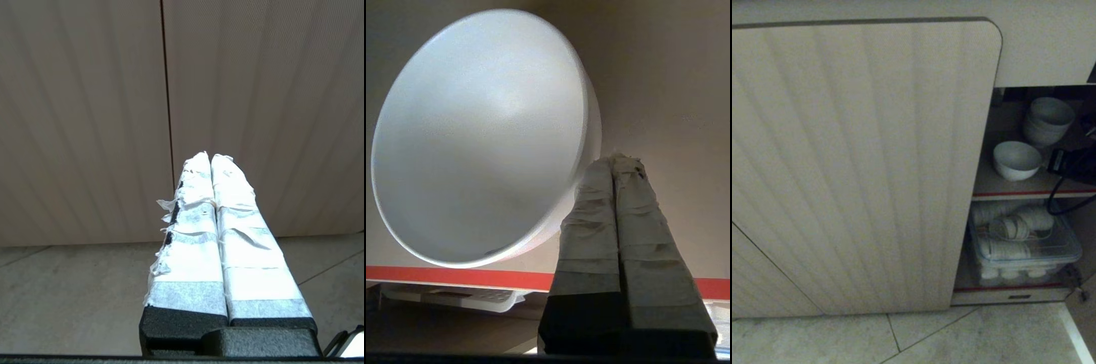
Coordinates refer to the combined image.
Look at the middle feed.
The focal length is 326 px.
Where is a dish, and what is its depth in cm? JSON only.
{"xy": [478, 137], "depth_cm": 18.8}
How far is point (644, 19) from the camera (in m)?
0.19
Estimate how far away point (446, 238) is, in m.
0.15
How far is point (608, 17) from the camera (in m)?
0.20
